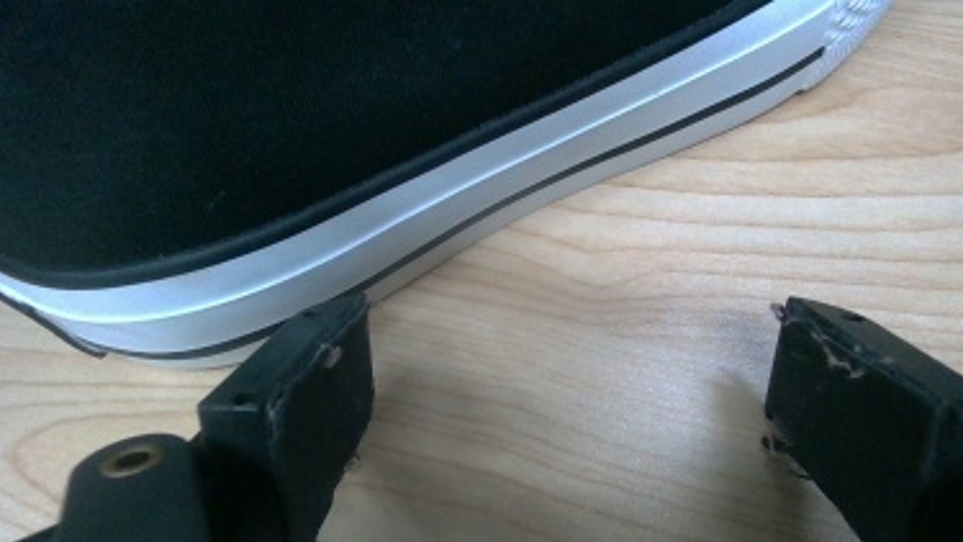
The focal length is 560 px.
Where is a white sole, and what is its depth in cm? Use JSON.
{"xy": [188, 319], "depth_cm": 8.9}
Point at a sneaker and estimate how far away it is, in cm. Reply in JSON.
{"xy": [245, 157], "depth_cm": 7.9}
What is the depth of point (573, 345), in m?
0.112
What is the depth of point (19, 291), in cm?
8.4
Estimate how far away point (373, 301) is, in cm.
11.4
